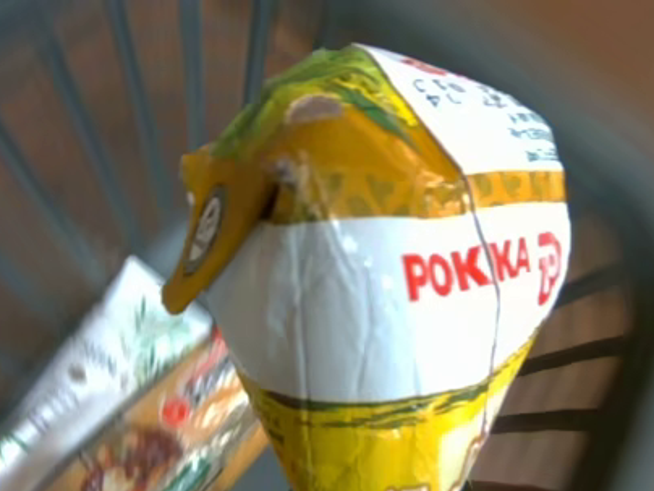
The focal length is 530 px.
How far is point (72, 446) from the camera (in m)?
0.325
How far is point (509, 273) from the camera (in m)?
0.063
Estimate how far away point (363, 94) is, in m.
0.063
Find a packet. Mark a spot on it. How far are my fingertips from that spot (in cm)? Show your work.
Where the fingertips would meet: at (361, 479), depth ~ 9.5 cm
Packet: at (376, 245), depth ~ 5.6 cm
Forward = object depth - fingertip depth = 5.6 - 9.5 = -3.9 cm
Right of the fingertips ~ 0.2 cm
Down from the fingertips ~ -3.9 cm
Straight-line distance = sqrt(forward**2 + right**2 + down**2) = sqrt((-3.9)**2 + 0.2**2 + (-3.9)**2) = 5.5 cm
